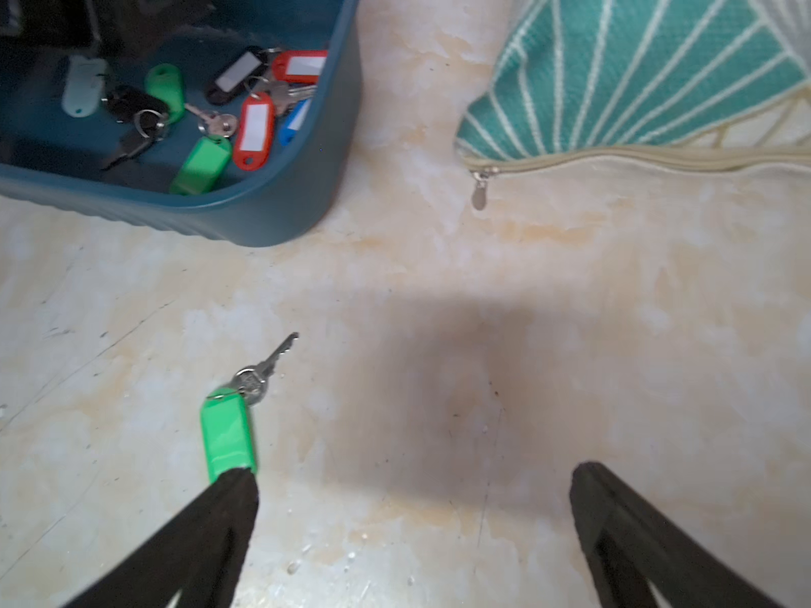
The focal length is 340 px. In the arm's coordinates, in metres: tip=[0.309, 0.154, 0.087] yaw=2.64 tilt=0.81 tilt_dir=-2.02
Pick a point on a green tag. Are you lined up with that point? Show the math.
Green tag: pixel (206, 163)
Going straight down, the gripper lands at: (420, 467)
Error right in the picture ≈ -0.130 m
Error up in the picture ≈ 0.158 m
Picture right, in the arm's axes = (cos(yaw), sin(yaw)) = (cos(2.64), sin(2.64)) = (-0.877, 0.481)
Picture up, in the arm's axes = (-sin(yaw), cos(yaw)) = (-0.481, -0.877)
Move = error right * picture right + error up * picture up = -0.130 * (-0.877, 0.481) + 0.158 * (-0.481, -0.877) = (0.038, -0.201) m
Goal = tip + move = (0.309, 0.154) + (0.038, -0.201) = (0.347, -0.047) m
Distance to move = sqrt(0.038^2 + (-0.201)^2) = 0.205 m
Lined up (within 0.02 m)? 0.205 >= 0.02, so no
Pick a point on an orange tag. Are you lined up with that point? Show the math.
Orange tag: pixel (253, 144)
Going straight down, the gripper lands at: (420, 467)
Error right in the picture ≈ -0.103 m
Error up in the picture ≈ 0.171 m
Picture right, in the arm's axes = (cos(yaw), sin(yaw)) = (cos(2.64), sin(2.64)) = (-0.877, 0.481)
Picture up, in the arm's axes = (-sin(yaw), cos(yaw)) = (-0.481, -0.877)
Move = error right * picture right + error up * picture up = -0.103 * (-0.877, 0.481) + 0.171 * (-0.481, -0.877) = (0.008, -0.200) m
Goal = tip + move = (0.309, 0.154) + (0.008, -0.200) = (0.317, -0.046) m
Distance to move = sqrt(0.008^2 + (-0.200)^2) = 0.200 m
Lined up (within 0.02 m)? 0.200 >= 0.02, so no
